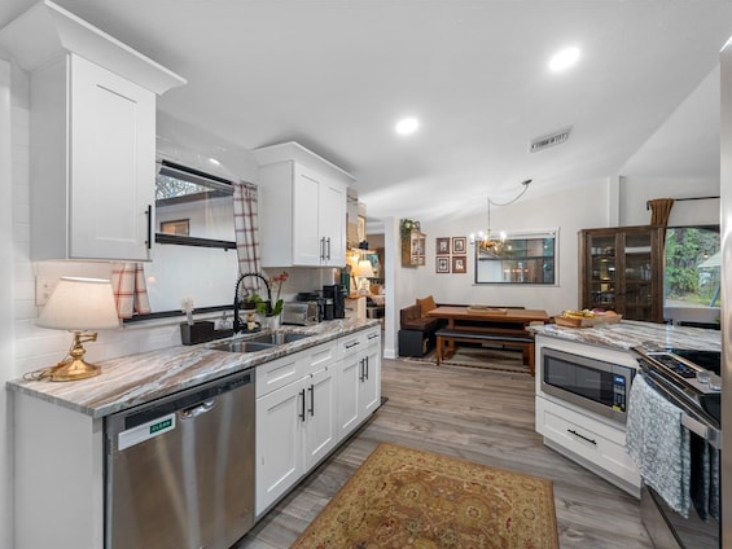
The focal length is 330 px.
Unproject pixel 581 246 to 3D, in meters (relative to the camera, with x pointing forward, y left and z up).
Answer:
(5.24, -3.41, 0.44)

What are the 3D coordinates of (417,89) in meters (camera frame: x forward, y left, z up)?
(2.15, -0.34, 1.19)

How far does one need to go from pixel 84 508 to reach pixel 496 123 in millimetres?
3410

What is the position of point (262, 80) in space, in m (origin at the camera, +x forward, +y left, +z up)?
(1.85, 0.58, 1.08)

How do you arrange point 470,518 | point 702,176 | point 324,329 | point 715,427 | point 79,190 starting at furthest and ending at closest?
point 702,176 > point 324,329 > point 470,518 > point 79,190 > point 715,427

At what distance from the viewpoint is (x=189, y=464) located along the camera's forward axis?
1403 millimetres

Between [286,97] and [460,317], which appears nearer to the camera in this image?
[286,97]

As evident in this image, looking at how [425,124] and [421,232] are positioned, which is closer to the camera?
[425,124]

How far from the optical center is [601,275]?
512cm

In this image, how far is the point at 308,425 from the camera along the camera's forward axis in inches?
84.2

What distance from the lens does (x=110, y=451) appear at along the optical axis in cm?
115

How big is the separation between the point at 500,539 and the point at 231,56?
2.79 meters

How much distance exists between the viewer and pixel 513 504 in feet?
6.42

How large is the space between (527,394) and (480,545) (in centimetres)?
241

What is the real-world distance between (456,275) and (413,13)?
18.3 ft

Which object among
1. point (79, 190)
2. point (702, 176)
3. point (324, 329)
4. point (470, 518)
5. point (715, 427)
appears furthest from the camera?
point (702, 176)

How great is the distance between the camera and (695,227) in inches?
190

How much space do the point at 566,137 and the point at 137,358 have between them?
13.4 feet

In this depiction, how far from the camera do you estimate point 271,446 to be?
183cm

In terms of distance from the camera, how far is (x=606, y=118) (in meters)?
3.10

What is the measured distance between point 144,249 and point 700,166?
6.44 metres

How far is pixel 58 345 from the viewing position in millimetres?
1556

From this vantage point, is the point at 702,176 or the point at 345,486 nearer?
the point at 345,486
